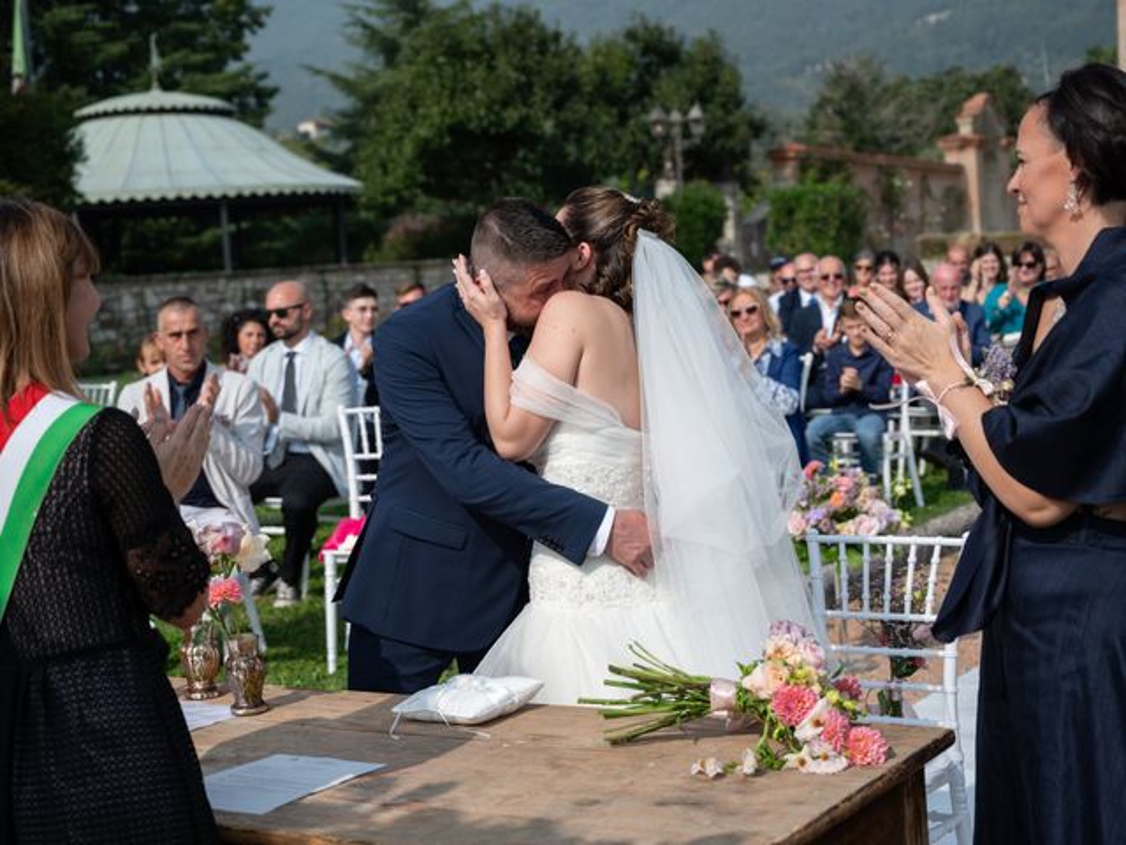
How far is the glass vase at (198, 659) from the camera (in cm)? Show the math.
Opposite edges: (200, 621), (210, 699)
Actual span: about 19.5 cm
Apparent span = sqrt((210 - 200)^2 + (699 - 621)^2) = 79 px
Focal length: about 1580 px
Distance from the camera = focal length * actual span / apparent span = 1580 * 19.5 / 79 = 390.0 cm
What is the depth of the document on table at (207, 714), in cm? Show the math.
Opposite edges: (184, 717), (234, 717)
Actual span: about 11.8 cm
Apparent span = 234 - 184 = 50 px
Distance from the camera = focal length * actual span / apparent span = 1580 * 11.8 / 50 = 372.9 cm
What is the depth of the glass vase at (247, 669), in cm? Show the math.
Opposite edges: (244, 633), (248, 715)
Actual span: about 19.3 cm
Apparent span = sqrt((248 - 244)^2 + (715 - 633)^2) = 82 px
Distance from the camera = focal length * actual span / apparent span = 1580 * 19.3 / 82 = 371.9 cm
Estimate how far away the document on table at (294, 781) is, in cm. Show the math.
Opposite edges: (217, 811), (382, 763)
Actual span: about 33.2 cm
Apparent span = sqrt((382 - 217)^2 + (811 - 763)^2) = 172 px
Distance from the camera = focal length * actual span / apparent span = 1580 * 33.2 / 172 = 305.0 cm
